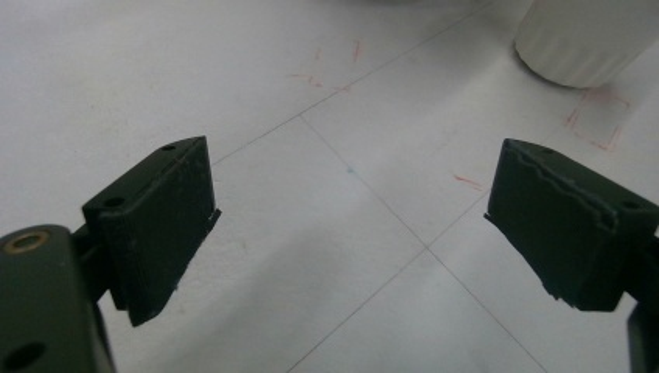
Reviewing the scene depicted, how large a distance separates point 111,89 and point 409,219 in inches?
6.65

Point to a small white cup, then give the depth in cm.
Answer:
(585, 38), 16.7 cm

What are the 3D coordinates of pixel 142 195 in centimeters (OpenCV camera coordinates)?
(-3.8, 0.2, 6.8)

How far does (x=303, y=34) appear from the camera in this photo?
0.21m

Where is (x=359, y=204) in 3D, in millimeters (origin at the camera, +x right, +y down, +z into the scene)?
(14, 8, 156)

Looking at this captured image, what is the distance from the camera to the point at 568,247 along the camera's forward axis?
0.232 feet

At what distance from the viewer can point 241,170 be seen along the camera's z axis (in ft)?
0.53

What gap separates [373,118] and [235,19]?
0.371 feet

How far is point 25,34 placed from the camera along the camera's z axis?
19.4cm

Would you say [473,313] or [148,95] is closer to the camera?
[473,313]

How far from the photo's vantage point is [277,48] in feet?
0.66

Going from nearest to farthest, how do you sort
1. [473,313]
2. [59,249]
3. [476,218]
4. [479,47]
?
[59,249]
[473,313]
[476,218]
[479,47]

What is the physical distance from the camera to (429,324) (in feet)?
0.43

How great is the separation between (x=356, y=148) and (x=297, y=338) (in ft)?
0.30

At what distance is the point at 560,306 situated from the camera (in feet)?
0.46

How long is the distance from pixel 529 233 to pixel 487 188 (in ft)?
0.29

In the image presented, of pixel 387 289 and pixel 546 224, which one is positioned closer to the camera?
pixel 546 224

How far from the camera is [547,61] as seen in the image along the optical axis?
0.609 ft
